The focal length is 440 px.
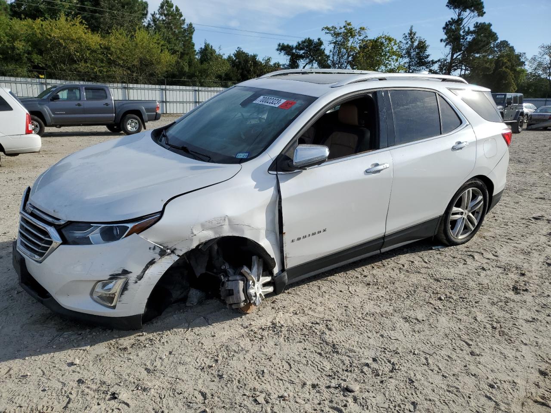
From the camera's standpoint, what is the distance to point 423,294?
12.9 ft

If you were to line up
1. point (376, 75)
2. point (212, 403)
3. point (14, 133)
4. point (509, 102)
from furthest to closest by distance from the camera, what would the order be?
1. point (509, 102)
2. point (14, 133)
3. point (376, 75)
4. point (212, 403)

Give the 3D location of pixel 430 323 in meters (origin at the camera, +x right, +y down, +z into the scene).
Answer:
(1.21, 0.91, 3.48)

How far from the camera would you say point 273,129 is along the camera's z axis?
3.51 metres

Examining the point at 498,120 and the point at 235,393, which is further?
the point at 498,120

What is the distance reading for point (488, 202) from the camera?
512 centimetres

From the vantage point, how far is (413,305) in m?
3.75

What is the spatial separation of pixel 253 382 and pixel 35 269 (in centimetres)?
163

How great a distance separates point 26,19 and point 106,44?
11.5 metres

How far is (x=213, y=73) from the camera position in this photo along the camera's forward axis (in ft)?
149

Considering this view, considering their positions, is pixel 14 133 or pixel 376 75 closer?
pixel 376 75

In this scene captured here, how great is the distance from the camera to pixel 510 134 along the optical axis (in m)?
5.07

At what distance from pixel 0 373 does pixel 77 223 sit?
1.02 meters

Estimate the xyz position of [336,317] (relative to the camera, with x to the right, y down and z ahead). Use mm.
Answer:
(485, 879, 3514)

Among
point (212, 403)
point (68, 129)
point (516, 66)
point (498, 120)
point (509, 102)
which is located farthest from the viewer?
point (516, 66)

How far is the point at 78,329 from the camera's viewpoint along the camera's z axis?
3217 millimetres

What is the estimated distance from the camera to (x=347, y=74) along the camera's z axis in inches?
168

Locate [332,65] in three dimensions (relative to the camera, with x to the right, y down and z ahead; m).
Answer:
(5.04, -12.59, 39.59)

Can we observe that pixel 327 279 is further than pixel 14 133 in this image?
No

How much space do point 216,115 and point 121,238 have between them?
1.73 metres

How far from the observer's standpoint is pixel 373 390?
2711 mm

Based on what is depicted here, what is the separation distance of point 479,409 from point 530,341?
998 millimetres

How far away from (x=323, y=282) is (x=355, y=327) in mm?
782
